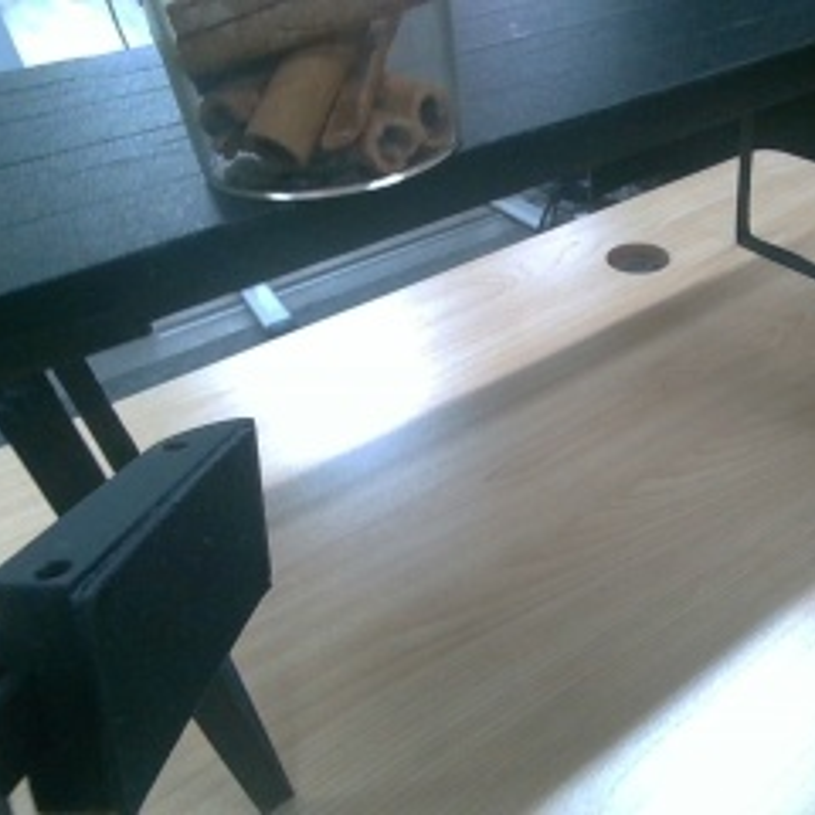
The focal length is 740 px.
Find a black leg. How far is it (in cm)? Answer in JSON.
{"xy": [229, 721], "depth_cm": 22.7}
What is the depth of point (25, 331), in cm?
14.0
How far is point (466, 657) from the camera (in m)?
0.31
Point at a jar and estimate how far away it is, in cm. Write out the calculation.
Position in the image: (314, 79)
Endpoints: (178, 100), (453, 100)
Size in pixels = 453 - 178 = 275 px
Physical size: about 5.8 cm
Depth = focal length * physical size / size in pixels = 740 * 5.8 / 275 = 15.6 cm
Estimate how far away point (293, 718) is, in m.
0.30
